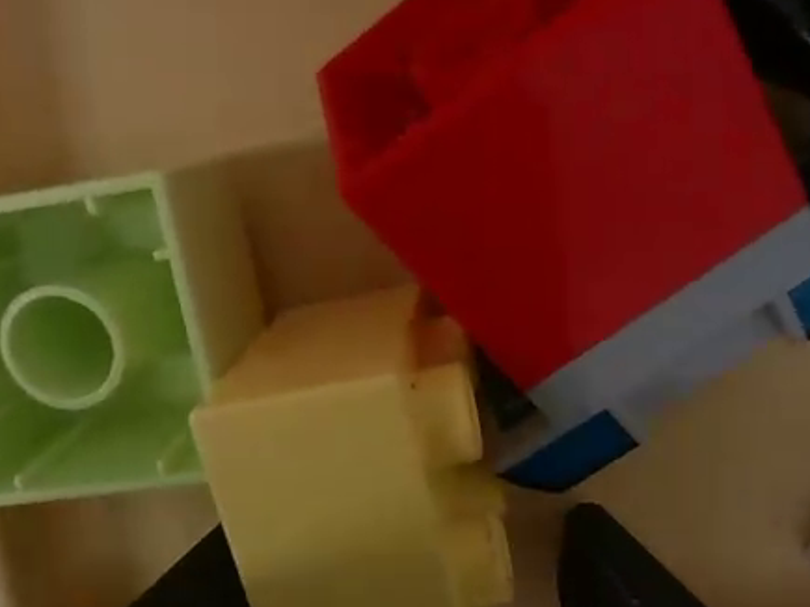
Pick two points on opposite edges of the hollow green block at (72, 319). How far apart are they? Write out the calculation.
Physical size ≈ 3.2 cm
Edge pixels: (51, 190), (102, 492)
Apparent size = sqrt((102 - 51)^2 + (492 - 190)^2) = 306 px
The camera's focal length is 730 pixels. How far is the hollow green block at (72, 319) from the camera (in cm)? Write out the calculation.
Depth = focal length * physical size / apparent size = 730 * 3.2 / 306 = 7.6 cm
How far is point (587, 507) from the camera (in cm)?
9.1
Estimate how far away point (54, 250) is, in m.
0.085
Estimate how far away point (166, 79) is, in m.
0.090
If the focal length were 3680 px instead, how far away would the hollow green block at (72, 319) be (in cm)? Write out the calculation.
Depth = focal length * physical size / apparent size = 3680 * 3.2 / 306 = 38.5 cm
